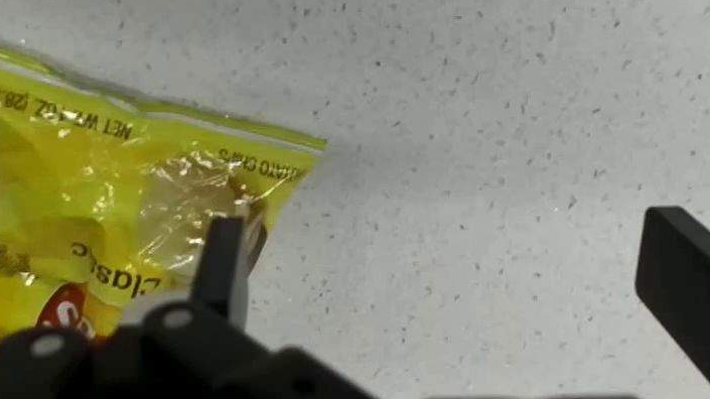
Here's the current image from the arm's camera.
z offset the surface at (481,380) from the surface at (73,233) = 9.6cm
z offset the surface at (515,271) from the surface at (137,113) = 7.3cm
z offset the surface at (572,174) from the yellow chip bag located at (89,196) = 4.4cm
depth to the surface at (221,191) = 27.2cm
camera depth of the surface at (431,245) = 32.0cm
